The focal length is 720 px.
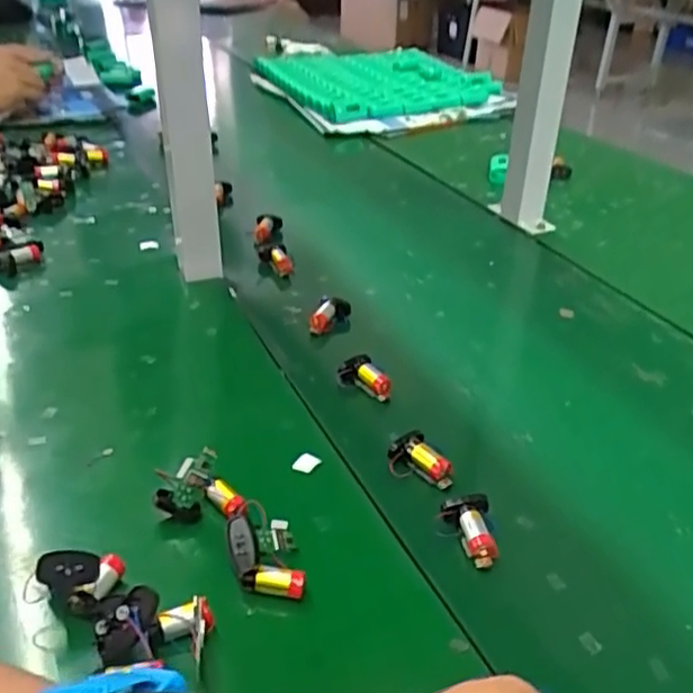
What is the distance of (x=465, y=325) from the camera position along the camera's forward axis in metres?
0.738

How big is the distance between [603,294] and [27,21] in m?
1.839

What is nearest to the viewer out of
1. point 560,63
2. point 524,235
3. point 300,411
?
point 300,411

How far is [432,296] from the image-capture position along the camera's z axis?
2.565 feet

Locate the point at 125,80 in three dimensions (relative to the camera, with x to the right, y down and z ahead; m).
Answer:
(-0.469, -0.565, 1.520)

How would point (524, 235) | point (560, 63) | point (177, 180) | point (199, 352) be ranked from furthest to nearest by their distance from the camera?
1. point (177, 180)
2. point (524, 235)
3. point (560, 63)
4. point (199, 352)

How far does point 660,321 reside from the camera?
752 millimetres

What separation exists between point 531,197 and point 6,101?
90.3 cm

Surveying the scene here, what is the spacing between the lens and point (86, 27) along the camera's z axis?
1.829m

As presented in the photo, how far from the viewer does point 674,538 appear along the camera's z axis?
49.3 centimetres

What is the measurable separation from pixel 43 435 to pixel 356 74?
4.232ft

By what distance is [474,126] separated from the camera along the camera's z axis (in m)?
1.290

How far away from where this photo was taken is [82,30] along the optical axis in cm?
185.1

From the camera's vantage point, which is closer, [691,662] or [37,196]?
[691,662]

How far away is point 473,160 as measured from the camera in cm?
114.8

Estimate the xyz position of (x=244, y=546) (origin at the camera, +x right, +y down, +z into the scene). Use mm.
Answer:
(-61, 119, 431)

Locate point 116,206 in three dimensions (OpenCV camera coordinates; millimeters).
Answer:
(-295, -179, 919)

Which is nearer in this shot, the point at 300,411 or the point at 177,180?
the point at 300,411

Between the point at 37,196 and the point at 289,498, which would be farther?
the point at 37,196

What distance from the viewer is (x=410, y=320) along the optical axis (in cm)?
74.4

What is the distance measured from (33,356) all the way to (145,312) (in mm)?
119

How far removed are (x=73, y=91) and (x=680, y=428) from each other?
126.1 centimetres

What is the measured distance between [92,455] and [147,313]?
0.723ft
